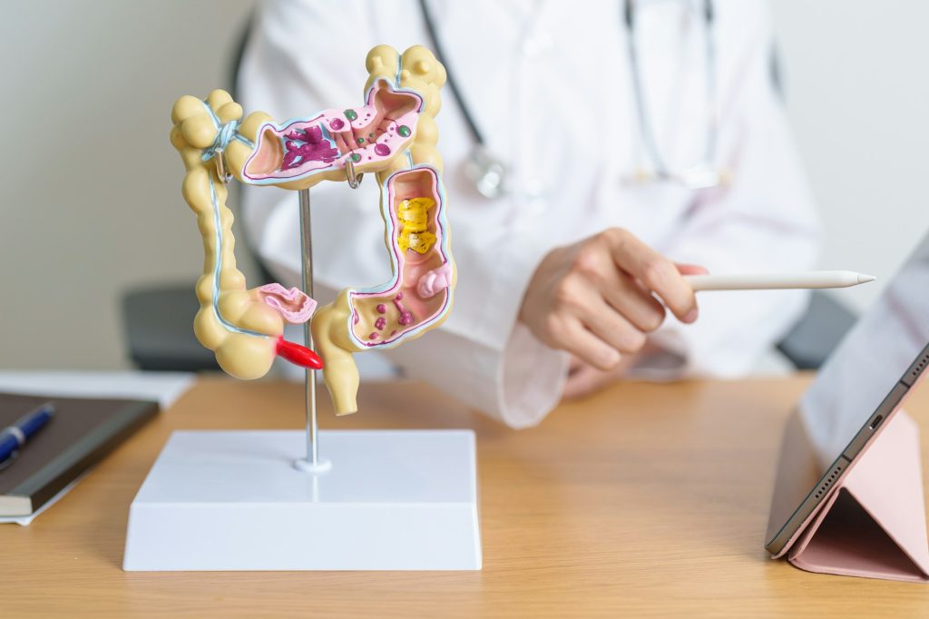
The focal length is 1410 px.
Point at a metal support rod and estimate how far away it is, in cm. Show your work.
Location: (306, 325)
Endpoints: (306, 189), (314, 465)
Size in pixels = √((314 − 306)² + (465 − 189)²) = 276 px
Real size ≈ 15.2 cm
Depth = focal length × real size ÷ size in pixels = 1410 × 15.2 ÷ 276 = 77.7 cm
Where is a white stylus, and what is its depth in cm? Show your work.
Location: (778, 280)
Endpoints: (688, 281), (875, 278)
Size in pixels = √((875 − 688)² + (281 − 278)²) = 187 px
Real size ≈ 10.2 cm
Depth = focal length × real size ÷ size in pixels = 1410 × 10.2 ÷ 187 = 76.9 cm
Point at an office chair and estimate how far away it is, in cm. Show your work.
Location: (177, 303)
Endpoints: (126, 298), (851, 314)
Size in pixels = √((851 − 126)² + (314 − 298)²) = 725 px
Real size ≈ 60.1 cm
Depth = focal length × real size ÷ size in pixels = 1410 × 60.1 ÷ 725 = 116.9 cm
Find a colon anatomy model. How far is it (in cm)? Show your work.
Location: (302, 165)
Endpoints: (263, 375), (375, 48)
Size in pixels = √((375 − 263)² + (375 − 48)²) = 346 px
Real size ≈ 18.0 cm
Depth = focal length × real size ÷ size in pixels = 1410 × 18.0 ÷ 346 = 73.4 cm
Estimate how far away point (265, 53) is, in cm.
113.0
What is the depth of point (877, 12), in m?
1.542
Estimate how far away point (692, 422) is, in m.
0.973
